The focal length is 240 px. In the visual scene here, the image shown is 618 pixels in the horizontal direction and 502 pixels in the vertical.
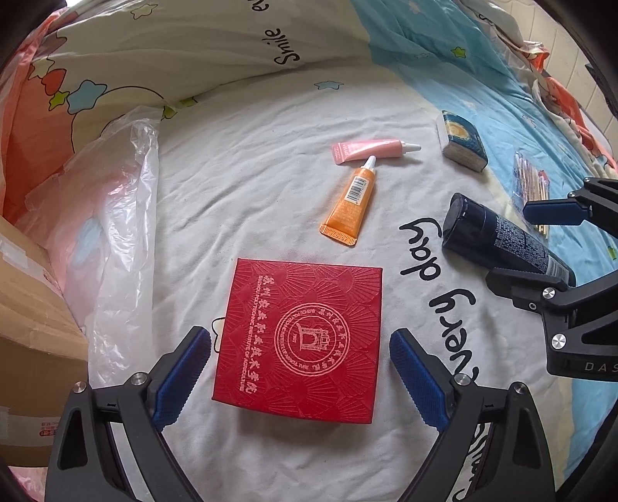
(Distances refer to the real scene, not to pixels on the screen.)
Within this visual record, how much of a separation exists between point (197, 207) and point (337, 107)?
17.0 centimetres

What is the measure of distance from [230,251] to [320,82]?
0.794ft

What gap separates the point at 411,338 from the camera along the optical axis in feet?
0.318

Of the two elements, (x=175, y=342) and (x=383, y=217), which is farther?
(x=383, y=217)

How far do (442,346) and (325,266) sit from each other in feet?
0.283

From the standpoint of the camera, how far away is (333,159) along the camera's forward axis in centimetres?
17.4

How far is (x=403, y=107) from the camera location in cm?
20.2

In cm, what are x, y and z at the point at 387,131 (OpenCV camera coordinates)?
(8.1, -12.3, 18.5)

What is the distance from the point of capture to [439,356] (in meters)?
0.112

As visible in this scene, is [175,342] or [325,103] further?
[325,103]

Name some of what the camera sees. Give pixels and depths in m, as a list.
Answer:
- bedsheet (240, 174): 0.176 m
- red gift box (299, 340): 0.093 m

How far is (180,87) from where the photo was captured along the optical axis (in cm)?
21.9

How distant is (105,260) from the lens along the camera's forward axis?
155 millimetres

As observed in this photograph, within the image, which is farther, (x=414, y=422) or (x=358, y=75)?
(x=358, y=75)

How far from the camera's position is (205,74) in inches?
8.43

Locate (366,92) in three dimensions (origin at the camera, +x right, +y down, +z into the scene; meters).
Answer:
(0.078, -0.200, 0.216)

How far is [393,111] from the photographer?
199 mm

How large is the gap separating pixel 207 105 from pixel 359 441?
35.8cm
